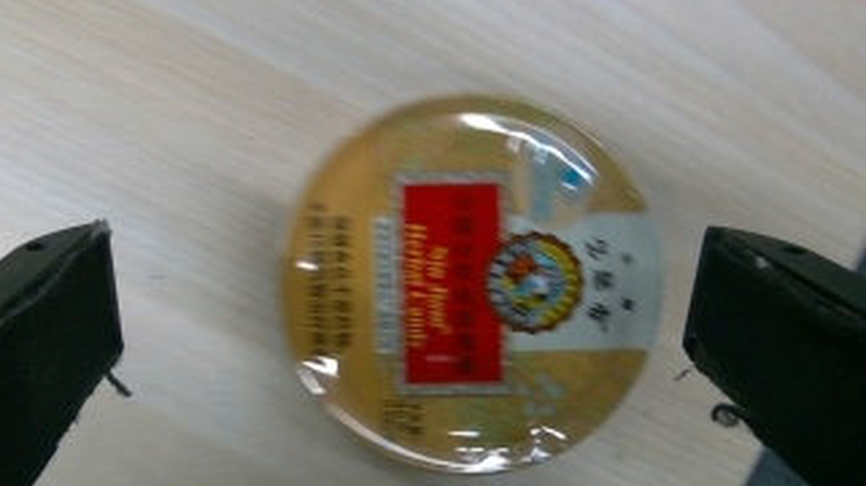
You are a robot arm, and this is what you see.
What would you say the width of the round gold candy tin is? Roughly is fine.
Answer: approx. 68 mm
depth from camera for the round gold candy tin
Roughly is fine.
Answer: approx. 104 mm
